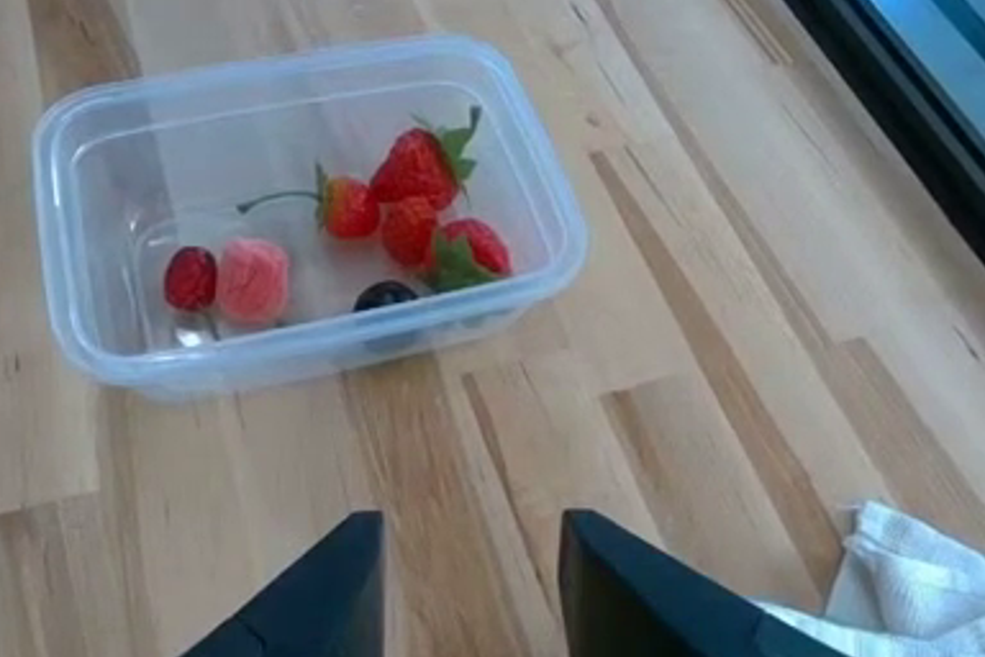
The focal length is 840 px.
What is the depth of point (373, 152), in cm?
35.2
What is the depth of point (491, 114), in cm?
32.4
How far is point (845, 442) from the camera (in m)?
0.309
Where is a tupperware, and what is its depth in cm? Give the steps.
Pixel: (165, 147)
Edge pixels: (44, 260), (559, 169)
Span in the image = sqrt((559 - 44)^2 + (260 - 169)^2) = 523 px
Real span ≈ 18.0 cm
Depth = focal length * real span / span in the image = 840 * 18.0 / 523 = 28.9 cm
